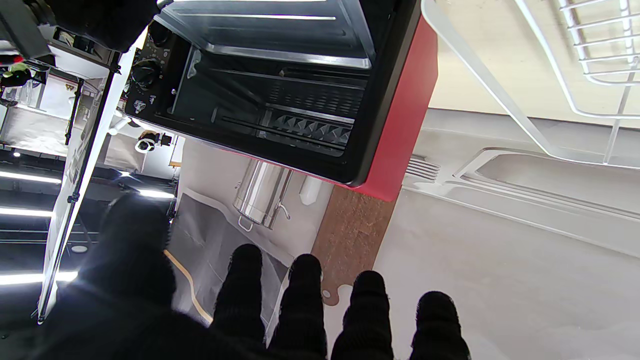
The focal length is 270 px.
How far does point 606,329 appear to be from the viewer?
35.1cm

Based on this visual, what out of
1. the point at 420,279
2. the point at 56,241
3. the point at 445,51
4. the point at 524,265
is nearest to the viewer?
the point at 445,51

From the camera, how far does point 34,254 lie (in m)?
3.10

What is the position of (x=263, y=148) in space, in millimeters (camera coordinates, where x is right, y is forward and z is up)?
(-37, 234, 32)

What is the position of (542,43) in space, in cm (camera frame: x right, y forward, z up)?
(18.3, 20.8, 11.0)

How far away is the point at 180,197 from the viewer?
1084 mm

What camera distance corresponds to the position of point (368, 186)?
0.775 feet

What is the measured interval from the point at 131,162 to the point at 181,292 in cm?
373.3

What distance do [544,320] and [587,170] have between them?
226 millimetres

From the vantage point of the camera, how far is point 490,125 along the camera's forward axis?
449 millimetres

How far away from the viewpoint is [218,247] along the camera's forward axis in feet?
2.83

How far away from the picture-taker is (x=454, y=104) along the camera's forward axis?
1.501 ft

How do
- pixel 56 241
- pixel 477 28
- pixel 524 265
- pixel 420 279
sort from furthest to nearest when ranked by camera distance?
pixel 56 241
pixel 420 279
pixel 524 265
pixel 477 28

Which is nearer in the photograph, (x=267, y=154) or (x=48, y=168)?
(x=267, y=154)

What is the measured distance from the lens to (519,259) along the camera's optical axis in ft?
1.36

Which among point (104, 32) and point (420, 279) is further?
point (420, 279)

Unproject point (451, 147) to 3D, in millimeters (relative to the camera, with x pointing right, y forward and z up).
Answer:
(256, 478, 67)

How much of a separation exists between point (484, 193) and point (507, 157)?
0.07m

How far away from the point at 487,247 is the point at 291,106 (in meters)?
0.39

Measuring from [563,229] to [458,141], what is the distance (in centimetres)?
19.7

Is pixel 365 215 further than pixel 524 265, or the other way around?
pixel 365 215

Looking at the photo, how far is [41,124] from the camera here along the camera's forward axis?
3.37m

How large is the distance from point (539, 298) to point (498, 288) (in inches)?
2.02
